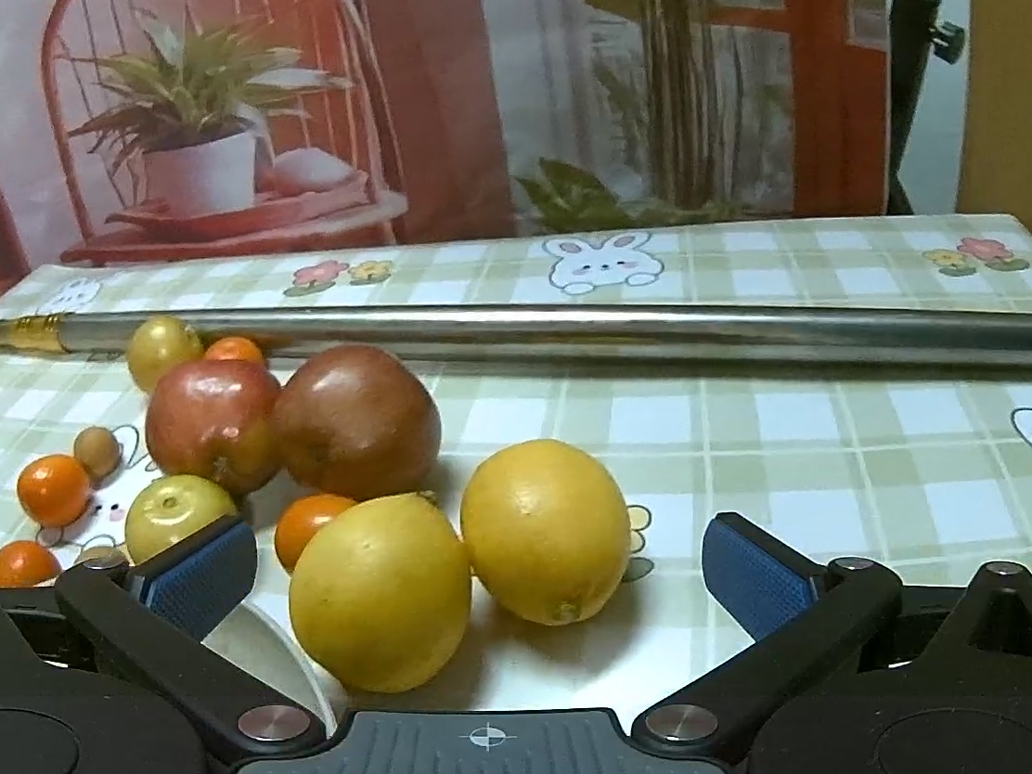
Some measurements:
If a flashlight at the red apple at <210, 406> were aimed straight at the small orange fruit at <55, 489>, which way across the photo would its beam point, right or left? Answer in JSON. Answer: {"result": "left"}
If I poke the left side of the red apple, as seen in the image, does it move closer to the yellowish round fruit at <545, 522>? Answer in JSON. Answer: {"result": "yes"}
Which sideways nudge to the small orange fruit at <55, 489> is the risky one with the yellowish round fruit at <545, 522> nearby, left or right from the camera's view? Answer in JSON. Answer: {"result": "right"}
